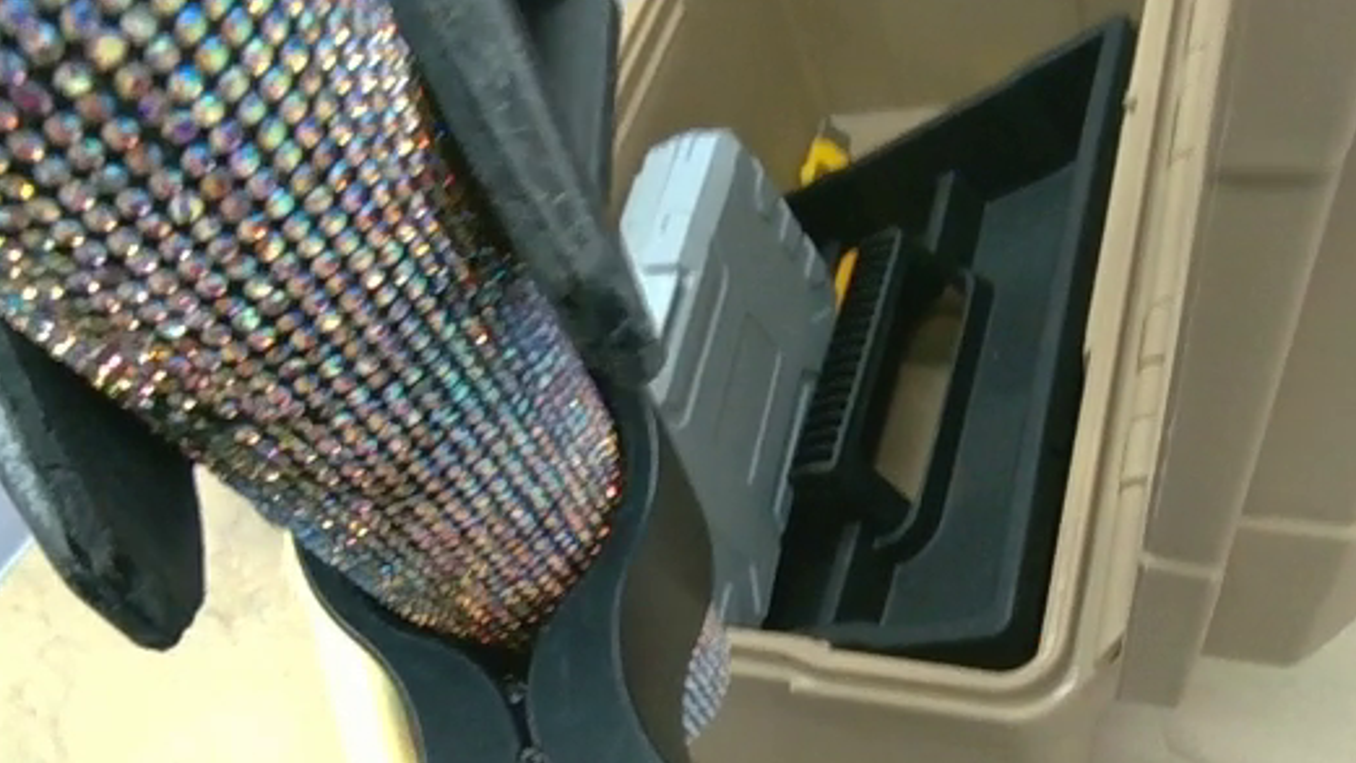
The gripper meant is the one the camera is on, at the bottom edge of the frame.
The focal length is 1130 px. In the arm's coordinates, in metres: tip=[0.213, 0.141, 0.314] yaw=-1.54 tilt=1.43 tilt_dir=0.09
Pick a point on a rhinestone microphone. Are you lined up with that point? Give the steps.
Rhinestone microphone: pixel (89, 82)
Spot straight below the gripper: (613, 739)
Error right in the picture ≈ 0.007 m, after correcting for the viewing angle (in raw pixels, the point is left of the landing spot)
Error up in the picture ≈ 0.002 m
Picture right, in the arm's axes = (cos(yaw), sin(yaw)) = (cos(-1.54), sin(-1.54)) = (0.031, -1.000)
Picture up, in the arm's axes = (-sin(yaw), cos(yaw)) = (1.000, 0.031)
Move = error right × picture right + error up × picture up = 0.007 × (0.031, -1.000) + 0.002 × (1.000, 0.031) = (0.002, -0.007) m
Goal = tip + move = (0.213, 0.141) + (0.002, -0.007) = (0.215, 0.134) m
Distance to move = √(0.002² + (-0.007)²) = 0.007 m
Lined up (within 0.02 m)? 0.007 < 0.02, so yes
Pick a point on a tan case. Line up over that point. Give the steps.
Tan case: pixel (1307, 342)
Spot straight below the gripper: (613, 739)
Error right in the picture ≈ 0.124 m
Error up in the picture ≈ 0.112 m
Picture right, in the arm's axes = (cos(yaw), sin(yaw)) = (cos(-1.54), sin(-1.54)) = (0.031, -1.000)
Picture up, in the arm's axes = (-sin(yaw), cos(yaw)) = (1.000, 0.031)
Move = error right × picture right + error up × picture up = 0.124 × (0.031, -1.000) + 0.112 × (1.000, 0.031) = (0.116, -0.121) m
Goal = tip + move = (0.213, 0.141) + (0.116, -0.121) = (0.329, 0.020) m
Distance to move = √(0.116² + (-0.121)²) = 0.168 m
Lined up before the move (within 0.02 m)? 0.168 ≥ 0.02, so no
